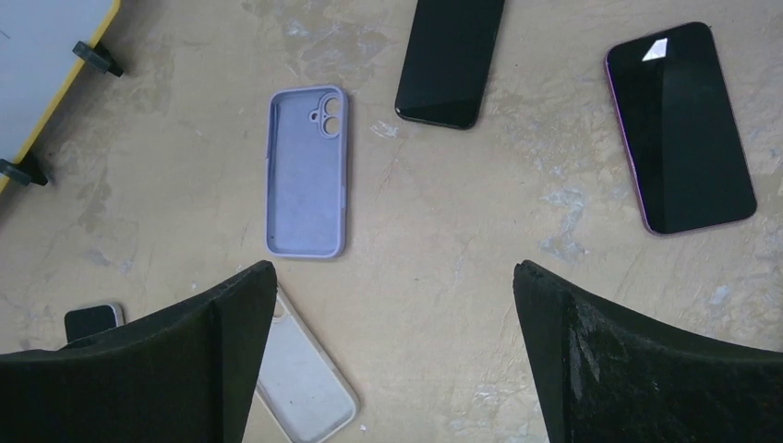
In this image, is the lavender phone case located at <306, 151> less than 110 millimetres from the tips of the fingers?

no

